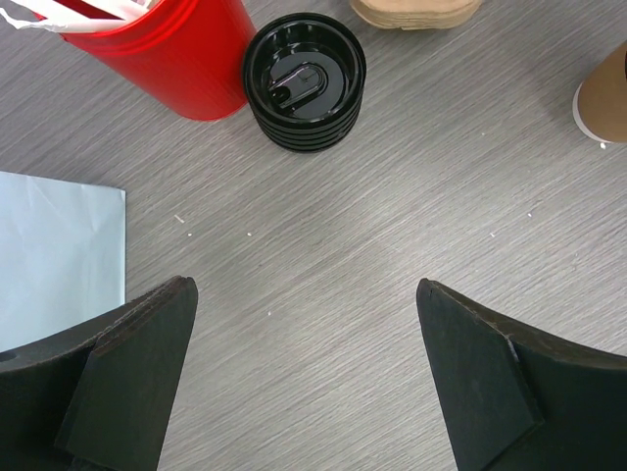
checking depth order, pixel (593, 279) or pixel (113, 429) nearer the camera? pixel (113, 429)
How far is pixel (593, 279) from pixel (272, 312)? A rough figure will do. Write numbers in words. two hundred seventy-two millimetres
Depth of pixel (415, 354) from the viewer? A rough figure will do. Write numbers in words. three hundred thirty-one millimetres
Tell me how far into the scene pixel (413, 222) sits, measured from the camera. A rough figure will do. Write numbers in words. three hundred thirty millimetres
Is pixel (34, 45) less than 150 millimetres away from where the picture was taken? no
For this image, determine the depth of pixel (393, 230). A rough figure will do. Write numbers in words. three hundred thirty-two millimetres
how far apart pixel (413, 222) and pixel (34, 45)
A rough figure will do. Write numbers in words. three hundred ninety-four millimetres
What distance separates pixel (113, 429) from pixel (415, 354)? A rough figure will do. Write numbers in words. two hundred eighty-five millimetres
